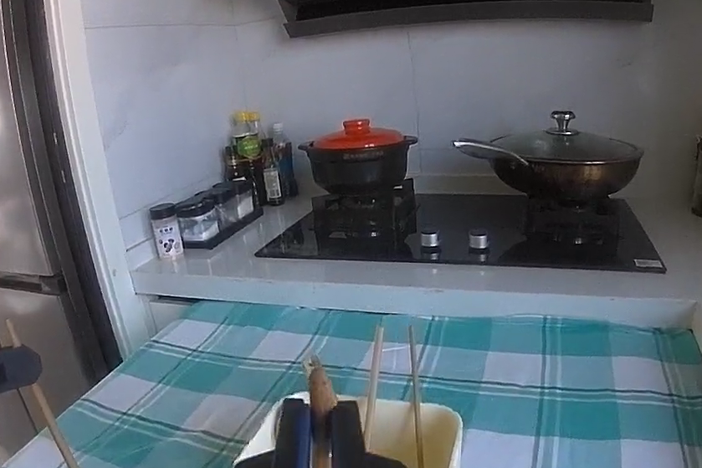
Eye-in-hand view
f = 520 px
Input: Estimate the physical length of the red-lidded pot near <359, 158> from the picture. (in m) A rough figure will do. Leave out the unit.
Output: 0.22
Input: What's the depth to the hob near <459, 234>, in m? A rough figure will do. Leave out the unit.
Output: 0.97
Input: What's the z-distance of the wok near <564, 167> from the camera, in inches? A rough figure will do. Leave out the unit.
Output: 31
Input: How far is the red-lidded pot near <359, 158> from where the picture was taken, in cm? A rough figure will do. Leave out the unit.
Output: 100
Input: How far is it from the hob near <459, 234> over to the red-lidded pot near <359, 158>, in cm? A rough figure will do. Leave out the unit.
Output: 25
